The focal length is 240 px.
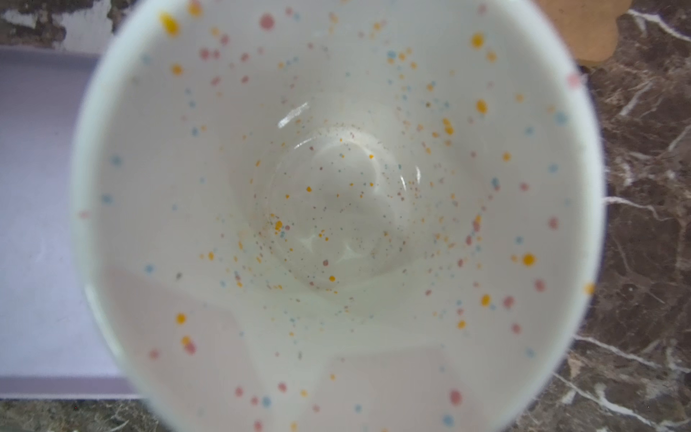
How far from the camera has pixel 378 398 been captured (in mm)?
58

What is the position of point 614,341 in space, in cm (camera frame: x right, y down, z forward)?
(23.1, 10.0, 20.6)

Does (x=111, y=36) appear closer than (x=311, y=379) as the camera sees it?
No

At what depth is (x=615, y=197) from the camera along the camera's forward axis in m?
0.212

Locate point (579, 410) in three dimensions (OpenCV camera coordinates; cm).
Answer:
(19.7, 15.2, 20.1)

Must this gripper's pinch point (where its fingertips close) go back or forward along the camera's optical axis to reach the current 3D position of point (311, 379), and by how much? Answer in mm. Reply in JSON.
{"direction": "back", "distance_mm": 33}

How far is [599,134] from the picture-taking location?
21.4cm

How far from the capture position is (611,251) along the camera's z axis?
0.688 ft

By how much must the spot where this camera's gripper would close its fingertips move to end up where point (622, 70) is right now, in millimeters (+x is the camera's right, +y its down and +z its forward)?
(252, -173, 123)

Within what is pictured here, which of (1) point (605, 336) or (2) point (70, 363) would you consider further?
(1) point (605, 336)

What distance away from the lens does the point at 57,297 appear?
17.4cm

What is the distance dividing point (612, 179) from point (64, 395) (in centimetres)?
45.5

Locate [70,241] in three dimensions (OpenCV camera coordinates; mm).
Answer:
(-198, 17, 176)

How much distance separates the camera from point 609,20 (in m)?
0.213

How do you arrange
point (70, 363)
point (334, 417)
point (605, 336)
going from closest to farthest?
point (334, 417)
point (70, 363)
point (605, 336)

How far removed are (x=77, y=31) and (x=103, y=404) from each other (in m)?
0.262

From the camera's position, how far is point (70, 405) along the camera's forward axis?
17.4 cm

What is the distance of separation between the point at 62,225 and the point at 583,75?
0.437 metres

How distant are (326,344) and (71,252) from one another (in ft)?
0.713

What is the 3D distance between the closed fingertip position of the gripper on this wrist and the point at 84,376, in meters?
0.207

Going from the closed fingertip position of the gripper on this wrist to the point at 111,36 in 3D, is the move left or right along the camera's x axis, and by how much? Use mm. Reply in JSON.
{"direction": "left", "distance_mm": 179}

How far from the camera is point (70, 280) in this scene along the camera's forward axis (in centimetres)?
17.5

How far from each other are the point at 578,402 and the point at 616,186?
6.91 inches

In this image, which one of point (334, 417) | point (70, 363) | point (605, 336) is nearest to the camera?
point (334, 417)

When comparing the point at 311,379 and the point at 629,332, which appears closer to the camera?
the point at 311,379

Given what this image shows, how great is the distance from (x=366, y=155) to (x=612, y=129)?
0.247 metres

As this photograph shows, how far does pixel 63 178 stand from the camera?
178 millimetres
